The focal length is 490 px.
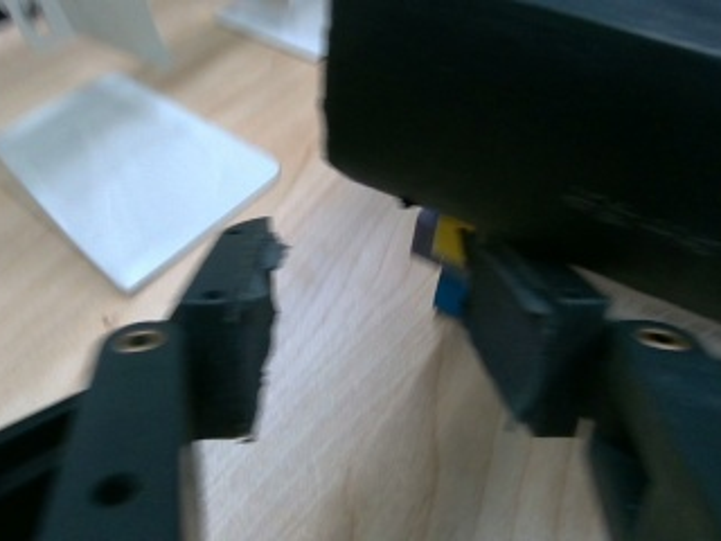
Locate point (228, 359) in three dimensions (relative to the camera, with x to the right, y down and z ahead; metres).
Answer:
(-0.021, 0.014, 0.076)

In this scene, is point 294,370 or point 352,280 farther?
point 352,280

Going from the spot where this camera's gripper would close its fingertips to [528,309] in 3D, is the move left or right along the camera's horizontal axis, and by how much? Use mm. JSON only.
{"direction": "right", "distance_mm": 21}

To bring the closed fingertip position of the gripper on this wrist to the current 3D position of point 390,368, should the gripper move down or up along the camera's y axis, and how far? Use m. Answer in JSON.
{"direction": "down", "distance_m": 0.024}

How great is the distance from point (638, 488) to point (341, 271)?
12.1 cm

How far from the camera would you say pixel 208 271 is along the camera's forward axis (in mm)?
84

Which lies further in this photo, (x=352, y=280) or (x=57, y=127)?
(x=57, y=127)

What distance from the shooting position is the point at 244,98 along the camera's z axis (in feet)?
0.79

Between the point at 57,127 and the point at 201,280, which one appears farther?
the point at 57,127

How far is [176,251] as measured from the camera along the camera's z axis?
182 mm

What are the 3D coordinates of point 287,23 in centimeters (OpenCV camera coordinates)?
(-4.3, -14.5, 28.2)

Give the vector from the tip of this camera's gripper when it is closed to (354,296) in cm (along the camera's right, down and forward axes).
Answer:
(-0.8, 0.2, 5.6)

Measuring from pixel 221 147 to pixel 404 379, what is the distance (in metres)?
0.13

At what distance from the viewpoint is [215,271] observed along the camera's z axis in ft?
0.28

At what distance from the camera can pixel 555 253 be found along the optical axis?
0.08m

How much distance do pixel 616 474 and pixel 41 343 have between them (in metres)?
0.17

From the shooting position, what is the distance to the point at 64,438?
65 mm

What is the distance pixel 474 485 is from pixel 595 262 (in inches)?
3.08

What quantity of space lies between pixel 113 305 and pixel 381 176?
122 mm

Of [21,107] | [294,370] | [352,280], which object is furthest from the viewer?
[21,107]

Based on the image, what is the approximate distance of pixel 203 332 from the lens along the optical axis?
75mm

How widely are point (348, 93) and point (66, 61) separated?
0.879 feet

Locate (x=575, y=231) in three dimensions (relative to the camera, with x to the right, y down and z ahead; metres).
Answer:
(0.034, -0.006, 0.078)

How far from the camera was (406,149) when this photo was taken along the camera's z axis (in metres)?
0.08

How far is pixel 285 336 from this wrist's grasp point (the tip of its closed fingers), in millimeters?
57

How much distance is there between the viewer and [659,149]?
6.4cm

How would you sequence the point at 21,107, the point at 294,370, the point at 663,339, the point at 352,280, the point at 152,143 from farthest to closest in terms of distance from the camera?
the point at 21,107 → the point at 152,143 → the point at 352,280 → the point at 294,370 → the point at 663,339
